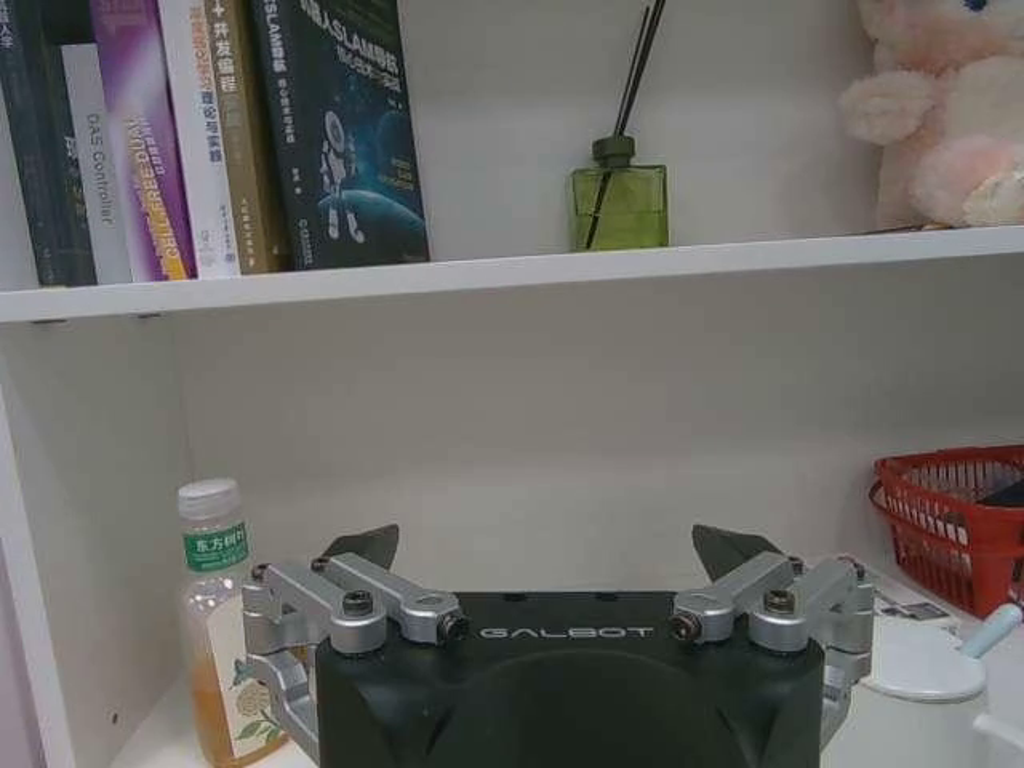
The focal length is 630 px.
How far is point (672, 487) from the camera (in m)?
0.69
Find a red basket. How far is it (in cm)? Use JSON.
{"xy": [957, 544], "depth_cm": 56.4}
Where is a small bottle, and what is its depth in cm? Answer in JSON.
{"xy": [620, 199], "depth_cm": 59.8}
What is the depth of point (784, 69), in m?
0.63
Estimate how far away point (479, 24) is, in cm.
59.5
